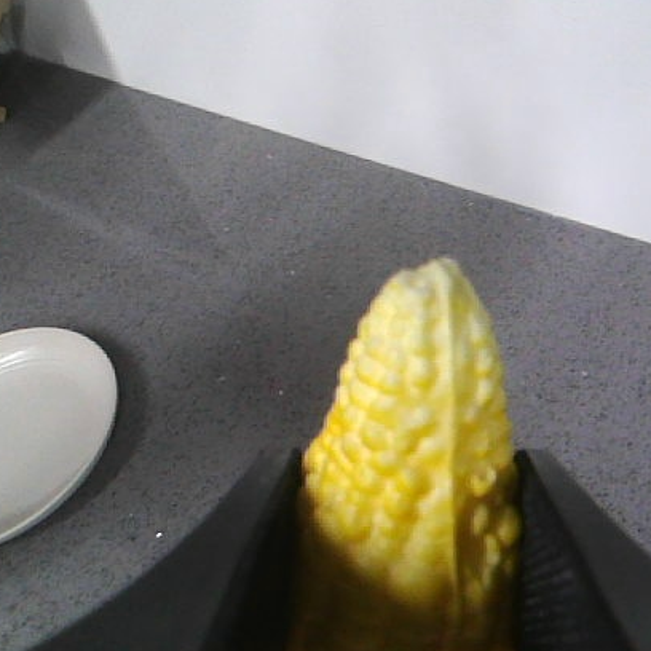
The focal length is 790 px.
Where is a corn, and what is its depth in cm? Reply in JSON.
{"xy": [407, 495], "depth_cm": 10.2}
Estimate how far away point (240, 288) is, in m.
0.699
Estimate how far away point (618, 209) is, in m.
0.642
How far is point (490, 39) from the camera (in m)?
0.591
